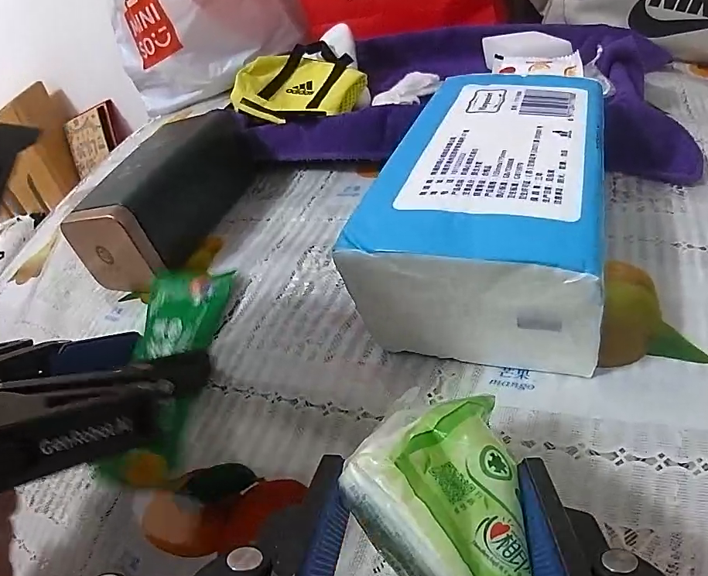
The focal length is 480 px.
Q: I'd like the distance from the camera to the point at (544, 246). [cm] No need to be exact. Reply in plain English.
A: Relative to the camera, the point at (544, 246) sits at a depth of 13 cm.
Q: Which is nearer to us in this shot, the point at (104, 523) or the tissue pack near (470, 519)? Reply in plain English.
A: Between the point at (104, 523) and the tissue pack near (470, 519), the one closer to the camera is the tissue pack near (470, 519).
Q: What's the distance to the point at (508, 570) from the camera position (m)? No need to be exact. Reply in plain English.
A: The range from the camera to the point at (508, 570) is 0.08 m.
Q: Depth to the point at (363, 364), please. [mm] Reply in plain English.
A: From the viewpoint of this photo, the point at (363, 364) is 194 mm away.
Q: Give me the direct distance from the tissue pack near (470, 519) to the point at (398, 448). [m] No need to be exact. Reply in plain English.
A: The direct distance between the tissue pack near (470, 519) and the point at (398, 448) works out to 0.02 m.
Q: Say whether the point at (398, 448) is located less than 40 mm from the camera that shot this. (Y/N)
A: N
